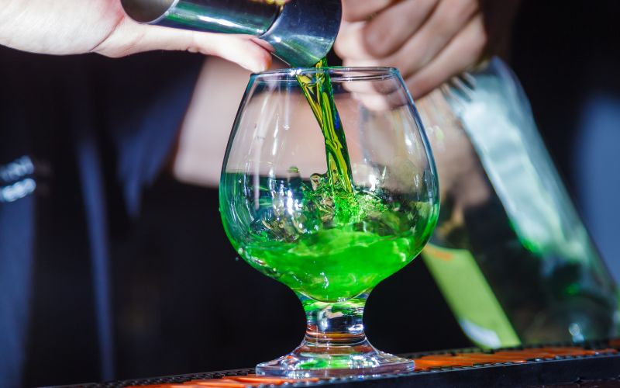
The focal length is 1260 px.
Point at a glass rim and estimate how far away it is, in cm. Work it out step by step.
Position in the image: (330, 69)
Edge pixels: (249, 75), (398, 72)
Size in the image = √((398 − 249)² + (75 − 72)²) = 149 px
Physical size ≈ 6.1 cm
Distance = focal length × physical size / size in the image = 1260 × 6.1 / 149 = 51.6 cm
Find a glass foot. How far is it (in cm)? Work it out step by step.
Position in the image: (334, 362)
Edge pixels: (256, 365), (411, 361)
Size in the image = √((411 − 256)² + (365 − 361)²) = 155 px
Physical size ≈ 6.2 cm
Distance = focal length × physical size / size in the image = 1260 × 6.2 / 155 = 50.4 cm
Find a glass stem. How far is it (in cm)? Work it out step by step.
Position in the image: (335, 324)
Edge pixels: (306, 323), (363, 324)
Size in the image = √((363 − 306)² + (324 − 323)²) = 57 px
Physical size ≈ 2.3 cm
Distance = focal length × physical size / size in the image = 1260 × 2.3 / 57 = 50.8 cm
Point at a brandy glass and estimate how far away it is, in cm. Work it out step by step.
Position in the image: (328, 202)
Edge pixels: (324, 67), (335, 375)
Size in the image = √((335 − 324)² + (375 − 67)²) = 308 px
Physical size ≈ 12.5 cm
Distance = focal length × physical size / size in the image = 1260 × 12.5 / 308 = 51.1 cm
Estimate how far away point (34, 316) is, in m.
0.614
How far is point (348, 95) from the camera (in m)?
0.512
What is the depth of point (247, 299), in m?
0.670
